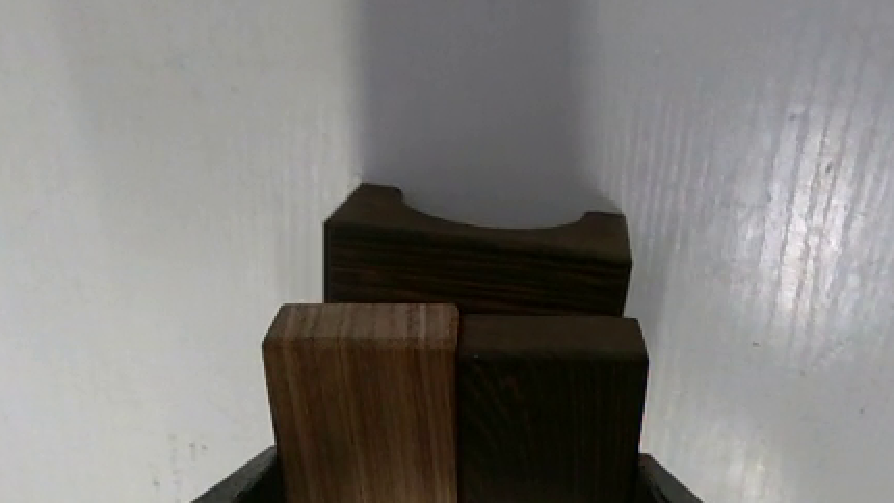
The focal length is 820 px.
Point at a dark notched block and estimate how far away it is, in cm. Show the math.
Pixel: (477, 252)
Edge pixels: (325, 241), (630, 265)
Apparent size = √((630 - 325)² + (265 - 241)²) = 306 px
Physical size ≈ 5.8 cm
Distance = focal length × physical size / apparent size = 820 × 5.8 / 306 = 15.5 cm
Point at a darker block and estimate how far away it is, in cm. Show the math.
Pixel: (549, 470)
Edge pixels: (460, 477), (633, 477)
Apparent size = 633 - 460 = 173 px
Physical size ≈ 2.9 cm
Distance = focal length × physical size / apparent size = 820 × 2.9 / 173 = 13.7 cm
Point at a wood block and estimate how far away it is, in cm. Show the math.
Pixel: (366, 460)
Edge pixels: (283, 462), (456, 462)
Apparent size = 456 - 283 = 173 px
Physical size ≈ 2.9 cm
Distance = focal length × physical size / apparent size = 820 × 2.9 / 173 = 13.7 cm
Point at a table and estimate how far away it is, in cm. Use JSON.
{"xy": [892, 179], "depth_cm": 16.7}
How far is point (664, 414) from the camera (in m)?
0.199
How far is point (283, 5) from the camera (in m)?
0.163
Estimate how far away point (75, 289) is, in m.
0.199
